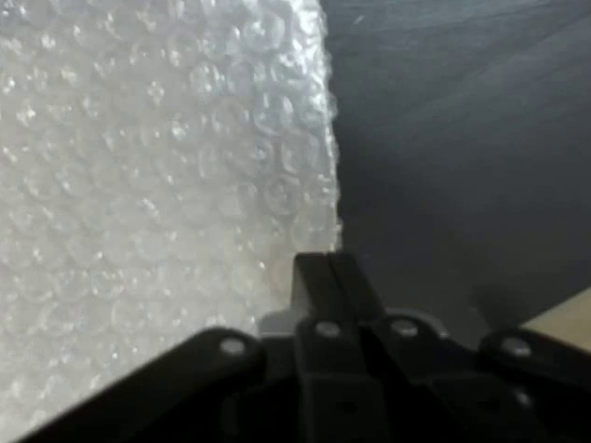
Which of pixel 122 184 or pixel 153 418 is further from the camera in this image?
pixel 122 184

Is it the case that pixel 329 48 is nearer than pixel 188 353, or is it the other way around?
pixel 188 353

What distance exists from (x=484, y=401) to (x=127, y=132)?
18.0 cm

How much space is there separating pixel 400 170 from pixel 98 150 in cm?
11.7

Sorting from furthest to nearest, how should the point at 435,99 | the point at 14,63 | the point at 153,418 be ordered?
the point at 435,99 > the point at 14,63 > the point at 153,418

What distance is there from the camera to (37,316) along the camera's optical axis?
0.25m

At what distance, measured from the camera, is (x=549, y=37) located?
0.883 ft

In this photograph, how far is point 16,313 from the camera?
25.1cm

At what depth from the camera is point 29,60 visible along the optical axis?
0.24 m

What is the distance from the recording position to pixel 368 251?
0.922ft

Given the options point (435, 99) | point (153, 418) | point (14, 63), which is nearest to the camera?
point (153, 418)

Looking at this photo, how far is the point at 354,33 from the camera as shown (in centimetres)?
26.5

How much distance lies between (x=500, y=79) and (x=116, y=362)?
18.1cm

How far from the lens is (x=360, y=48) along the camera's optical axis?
266 millimetres

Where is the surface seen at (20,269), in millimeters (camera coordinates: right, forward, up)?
(-105, 249, -18)

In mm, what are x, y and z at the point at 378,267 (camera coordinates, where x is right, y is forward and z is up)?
(33, 283, -19)

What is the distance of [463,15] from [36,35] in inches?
6.24

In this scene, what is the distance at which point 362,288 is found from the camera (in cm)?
15.0

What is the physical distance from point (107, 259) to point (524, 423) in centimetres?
18.4

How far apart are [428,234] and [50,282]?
14.9cm

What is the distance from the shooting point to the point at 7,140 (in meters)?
0.24

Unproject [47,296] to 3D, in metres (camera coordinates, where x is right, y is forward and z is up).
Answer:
(-0.095, 0.251, -0.029)

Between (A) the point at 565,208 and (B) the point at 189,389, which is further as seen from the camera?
(A) the point at 565,208
